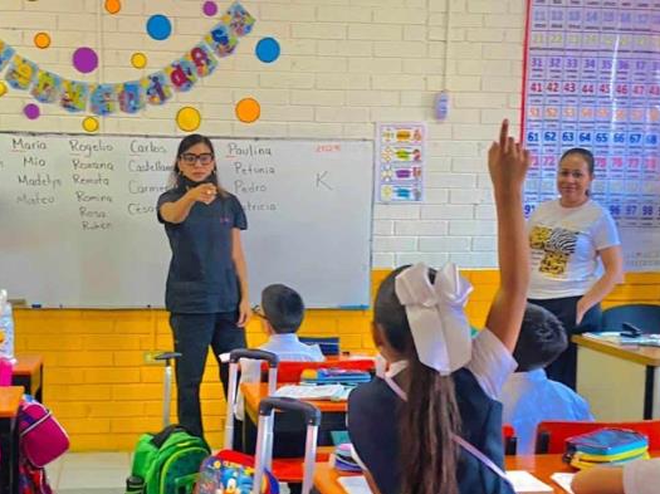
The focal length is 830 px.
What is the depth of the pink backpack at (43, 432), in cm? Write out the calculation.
Endpoints: (35, 399), (35, 467)
Real size ≈ 25.0 cm
Size in the image = 467 − 399 = 68 px
Distance = focal length × real size / size in the image = 830 × 25.0 / 68 = 305.1 cm
